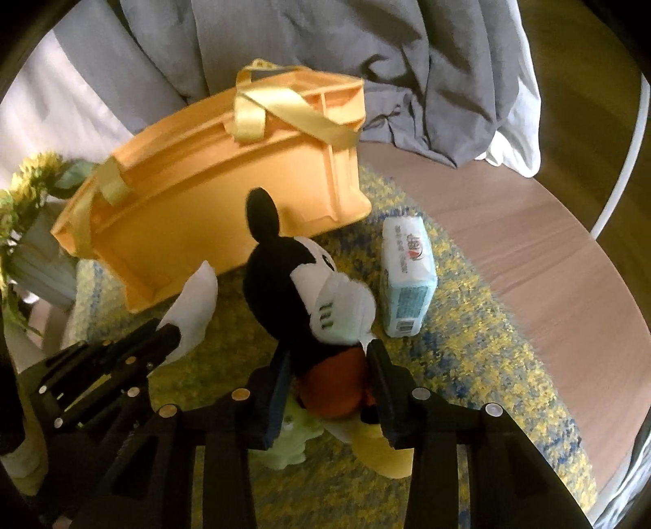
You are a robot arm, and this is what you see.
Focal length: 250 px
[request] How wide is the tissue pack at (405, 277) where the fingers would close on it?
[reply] 3.0 centimetres.
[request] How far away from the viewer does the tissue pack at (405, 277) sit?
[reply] 12.4 centimetres.
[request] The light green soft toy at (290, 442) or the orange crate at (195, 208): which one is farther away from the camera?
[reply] The orange crate.
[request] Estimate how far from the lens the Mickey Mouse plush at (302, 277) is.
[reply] 10.9 centimetres.
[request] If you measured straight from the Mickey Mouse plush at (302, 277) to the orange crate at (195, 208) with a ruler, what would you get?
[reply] 13.0 centimetres.
